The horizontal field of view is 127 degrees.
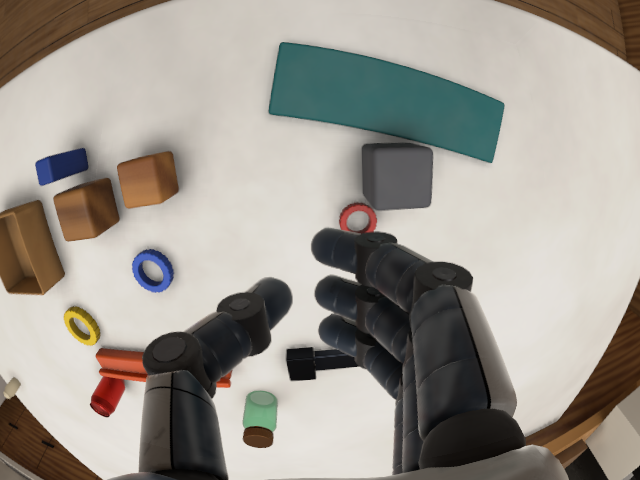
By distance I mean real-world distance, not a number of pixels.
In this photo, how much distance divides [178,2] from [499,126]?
399 millimetres

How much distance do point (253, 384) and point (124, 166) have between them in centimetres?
37.8

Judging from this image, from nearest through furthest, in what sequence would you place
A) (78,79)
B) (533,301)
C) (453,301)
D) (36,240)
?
(453,301) → (78,79) → (36,240) → (533,301)

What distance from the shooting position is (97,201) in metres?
0.259

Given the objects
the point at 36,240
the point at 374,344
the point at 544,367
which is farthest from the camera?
the point at 544,367

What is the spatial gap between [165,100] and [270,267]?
23.3 cm

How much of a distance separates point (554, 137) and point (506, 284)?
23.5 centimetres

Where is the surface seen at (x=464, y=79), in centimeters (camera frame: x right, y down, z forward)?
(16.6, -18.5, 26.9)

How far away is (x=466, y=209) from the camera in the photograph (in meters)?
0.333

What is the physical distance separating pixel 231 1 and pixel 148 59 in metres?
0.111

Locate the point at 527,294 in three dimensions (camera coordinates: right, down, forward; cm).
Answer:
(35.3, 9.3, 39.9)

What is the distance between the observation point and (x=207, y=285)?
13.88 inches

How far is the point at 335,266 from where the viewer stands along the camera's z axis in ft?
0.379

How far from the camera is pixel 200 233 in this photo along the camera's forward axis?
1.065ft

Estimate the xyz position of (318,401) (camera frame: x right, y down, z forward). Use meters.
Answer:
(-0.003, 0.286, 0.458)

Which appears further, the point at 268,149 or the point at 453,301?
the point at 268,149

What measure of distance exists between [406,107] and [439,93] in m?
0.044

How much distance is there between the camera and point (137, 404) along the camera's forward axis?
1.509ft

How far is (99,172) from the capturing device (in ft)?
0.929

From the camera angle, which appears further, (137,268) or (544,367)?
(544,367)

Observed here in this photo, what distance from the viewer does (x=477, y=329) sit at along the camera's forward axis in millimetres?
54

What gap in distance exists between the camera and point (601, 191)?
0.333 meters

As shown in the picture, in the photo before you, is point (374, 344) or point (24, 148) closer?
point (374, 344)
